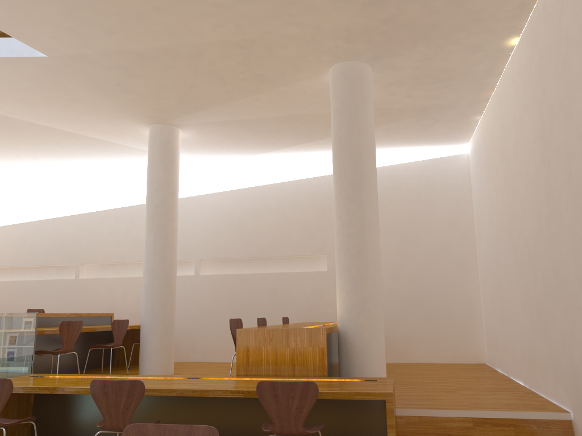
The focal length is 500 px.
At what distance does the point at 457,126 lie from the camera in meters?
6.85

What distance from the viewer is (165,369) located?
6218mm

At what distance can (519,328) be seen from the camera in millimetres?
5061

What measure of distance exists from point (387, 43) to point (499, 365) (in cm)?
413

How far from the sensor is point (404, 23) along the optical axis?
4.30m

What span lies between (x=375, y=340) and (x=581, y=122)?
2377mm

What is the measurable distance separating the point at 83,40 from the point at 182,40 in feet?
3.09

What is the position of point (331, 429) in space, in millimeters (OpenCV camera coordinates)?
(314, 1637, 3897)

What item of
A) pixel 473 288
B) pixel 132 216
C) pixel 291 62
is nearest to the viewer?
pixel 291 62

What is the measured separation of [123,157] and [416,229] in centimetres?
483

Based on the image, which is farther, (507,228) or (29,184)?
(29,184)

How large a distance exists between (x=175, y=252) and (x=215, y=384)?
3.18m

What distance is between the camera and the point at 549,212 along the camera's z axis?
153 inches

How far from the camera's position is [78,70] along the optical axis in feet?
17.6

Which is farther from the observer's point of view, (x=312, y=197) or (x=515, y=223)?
(x=312, y=197)

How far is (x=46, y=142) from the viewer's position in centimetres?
764

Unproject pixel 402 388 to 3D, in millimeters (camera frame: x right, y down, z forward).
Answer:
(1088, 1666, 4934)

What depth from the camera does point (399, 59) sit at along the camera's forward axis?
4.91 metres

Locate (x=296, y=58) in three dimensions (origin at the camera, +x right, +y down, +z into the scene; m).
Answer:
(0.06, -1.56, 4.94)

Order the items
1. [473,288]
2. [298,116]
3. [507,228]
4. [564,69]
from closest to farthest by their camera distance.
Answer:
1. [564,69]
2. [507,228]
3. [298,116]
4. [473,288]

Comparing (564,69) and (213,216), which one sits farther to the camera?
(213,216)

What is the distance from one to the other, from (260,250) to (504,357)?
392cm

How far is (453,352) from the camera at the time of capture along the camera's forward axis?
7.26 metres
